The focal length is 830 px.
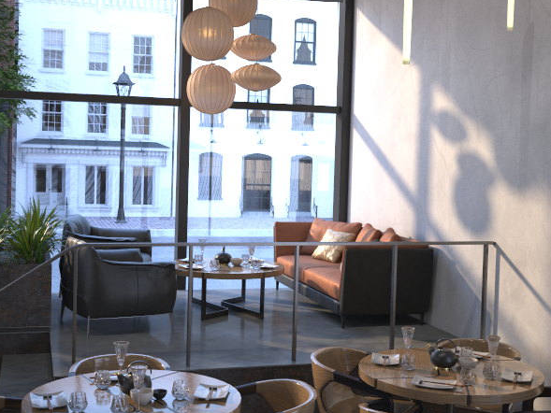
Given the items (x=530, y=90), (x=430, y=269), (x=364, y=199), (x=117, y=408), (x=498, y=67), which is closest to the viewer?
(x=117, y=408)

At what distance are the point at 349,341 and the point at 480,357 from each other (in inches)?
61.4

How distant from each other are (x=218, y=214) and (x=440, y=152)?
19.6 metres

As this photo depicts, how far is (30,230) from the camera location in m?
6.79

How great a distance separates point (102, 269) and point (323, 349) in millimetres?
2046

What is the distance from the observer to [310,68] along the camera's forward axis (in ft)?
88.6

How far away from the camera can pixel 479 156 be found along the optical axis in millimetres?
6586

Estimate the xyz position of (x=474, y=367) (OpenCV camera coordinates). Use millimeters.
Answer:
(1193, 964, 4963)

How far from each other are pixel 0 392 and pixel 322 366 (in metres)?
2.22

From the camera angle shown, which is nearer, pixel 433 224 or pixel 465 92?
pixel 465 92

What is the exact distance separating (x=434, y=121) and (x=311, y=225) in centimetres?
228

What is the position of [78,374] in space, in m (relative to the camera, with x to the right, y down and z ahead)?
(-1.17, 0.99, 4.97)

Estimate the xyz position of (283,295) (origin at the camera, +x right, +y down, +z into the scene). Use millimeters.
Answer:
(90, 932, 8700)

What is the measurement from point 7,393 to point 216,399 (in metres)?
2.03

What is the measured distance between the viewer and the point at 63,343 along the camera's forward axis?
6340mm

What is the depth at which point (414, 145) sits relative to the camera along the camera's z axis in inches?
304

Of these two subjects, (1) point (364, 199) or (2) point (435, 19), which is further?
(1) point (364, 199)

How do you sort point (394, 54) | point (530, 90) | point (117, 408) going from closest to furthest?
point (117, 408)
point (530, 90)
point (394, 54)

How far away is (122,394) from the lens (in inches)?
170

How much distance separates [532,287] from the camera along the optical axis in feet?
19.3

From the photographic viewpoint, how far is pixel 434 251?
732 centimetres

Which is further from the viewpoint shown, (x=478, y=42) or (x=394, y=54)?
(x=394, y=54)

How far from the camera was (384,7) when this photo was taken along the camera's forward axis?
27.6 feet
